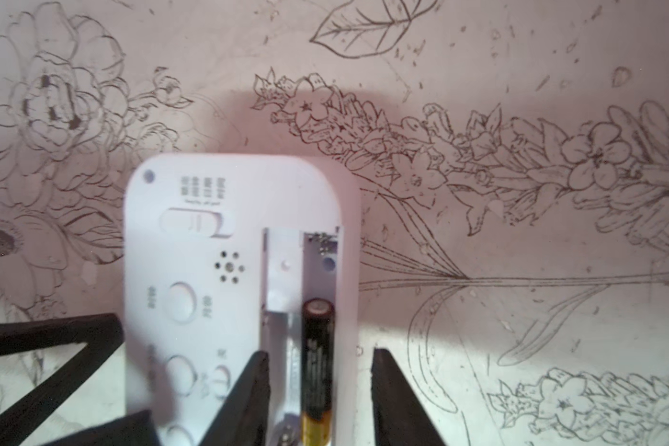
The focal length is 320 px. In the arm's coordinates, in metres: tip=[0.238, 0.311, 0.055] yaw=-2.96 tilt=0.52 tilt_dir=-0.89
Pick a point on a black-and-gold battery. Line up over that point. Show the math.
Black-and-gold battery: pixel (317, 363)
Spot straight below the gripper: (322, 368)
Offset right in the image ≈ -0.002 m
Offset up in the image ≈ 0.001 m
Image right, in the arm's axes = (cos(yaw), sin(yaw)) = (cos(-2.96), sin(-2.96)) = (-0.984, -0.181)
Image up, in the arm's axes = (-sin(yaw), cos(yaw)) = (0.181, -0.984)
Move = offset right · image right + offset up · image up = -0.002 · (-0.984, -0.181) + 0.001 · (0.181, -0.984) = (0.002, -0.001) m
Target = tip + move = (0.238, 0.311) + (0.002, -0.001) = (0.240, 0.310) m
Distance to move = √(0.002² + (-0.001)²) = 0.002 m
Lined up before moving (within 0.02 m)? 0.002 < 0.02, so yes
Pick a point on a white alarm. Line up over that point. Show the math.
White alarm: pixel (191, 262)
Spot straight below the gripper: (322, 368)
Offset right in the image ≈ -0.043 m
Offset up in the image ≈ 0.028 m
Image right, in the arm's axes = (cos(yaw), sin(yaw)) = (cos(-2.96), sin(-2.96)) = (-0.984, -0.181)
Image up, in the arm's axes = (-sin(yaw), cos(yaw)) = (0.181, -0.984)
Move = offset right · image right + offset up · image up = -0.043 · (-0.984, -0.181) + 0.028 · (0.181, -0.984) = (0.047, -0.020) m
Target = tip + move = (0.238, 0.311) + (0.047, -0.020) = (0.285, 0.291) m
Distance to move = √(0.047² + (-0.020)²) = 0.051 m
Lined up before moving (within 0.02 m)? 0.051 ≥ 0.02, so no
